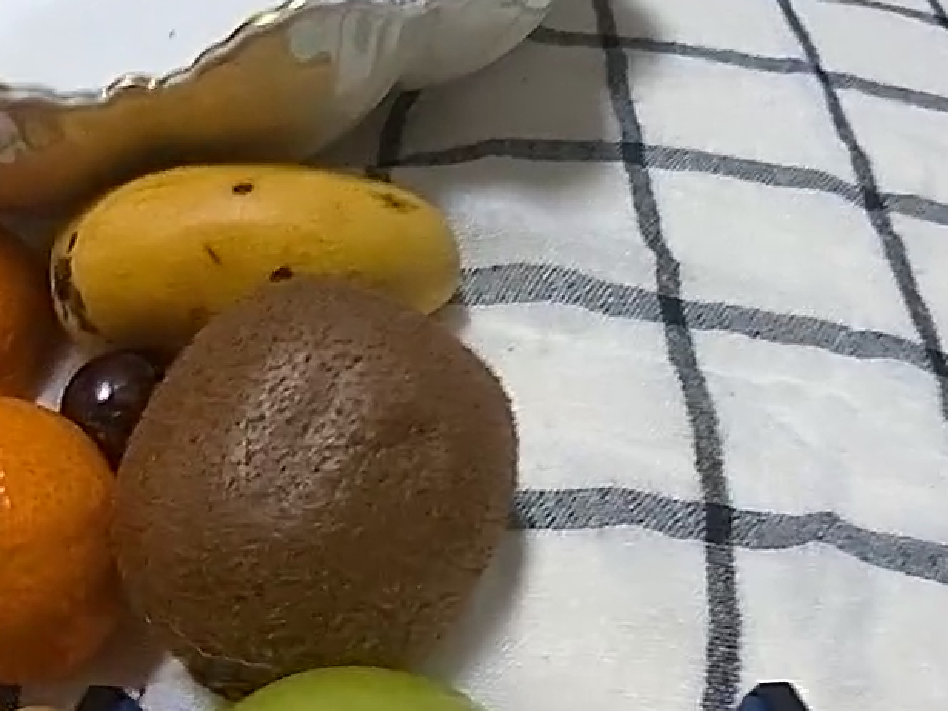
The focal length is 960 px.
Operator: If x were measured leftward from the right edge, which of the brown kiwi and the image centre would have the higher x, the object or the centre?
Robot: the object
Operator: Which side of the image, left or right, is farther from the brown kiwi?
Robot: right
